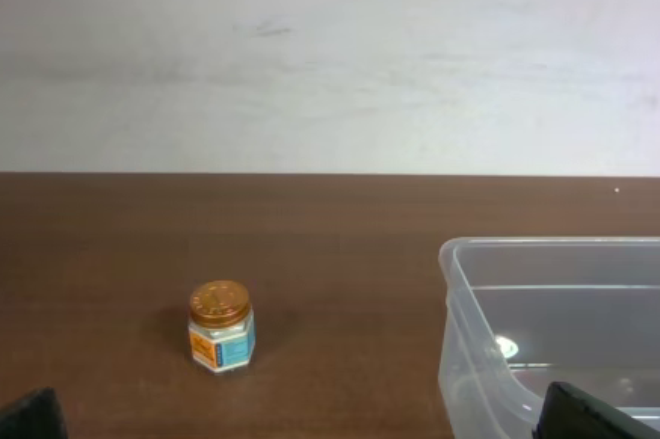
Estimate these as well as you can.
Input: how long is the small gold-lidded jar at (222, 314)
A: 0.06 m
B: 0.12 m
C: 0.51 m
D: 0.25 m
Output: A
Input: Determine the physical width of the small gold-lidded jar at (222, 314).
A: 0.04 m
B: 0.15 m
C: 0.10 m
D: 0.07 m
Output: A
Input: Estimate the distance between the camera and the small gold-lidded jar at (222, 314).
A: 0.20 m
B: 0.32 m
Output: B
